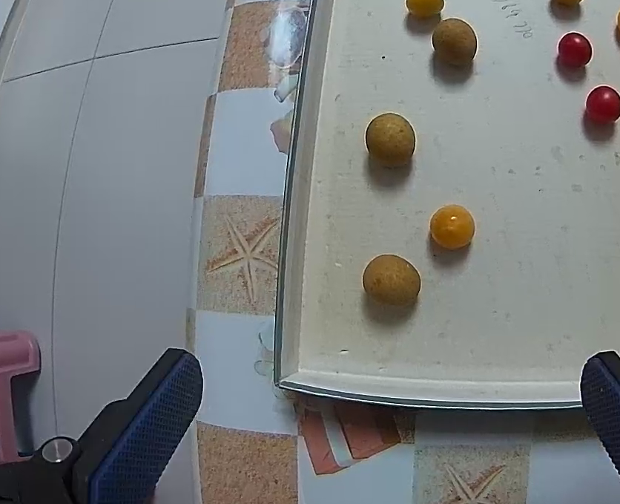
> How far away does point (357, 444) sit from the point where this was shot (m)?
I'd estimate 0.23 m.
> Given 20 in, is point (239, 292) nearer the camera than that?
Yep
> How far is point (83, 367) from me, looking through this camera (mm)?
Maybe 951 mm.
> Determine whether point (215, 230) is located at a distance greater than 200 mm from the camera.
Yep
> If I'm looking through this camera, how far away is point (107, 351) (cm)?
Estimated at 93 cm.
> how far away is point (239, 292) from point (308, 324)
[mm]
Around 43 mm, point to point.
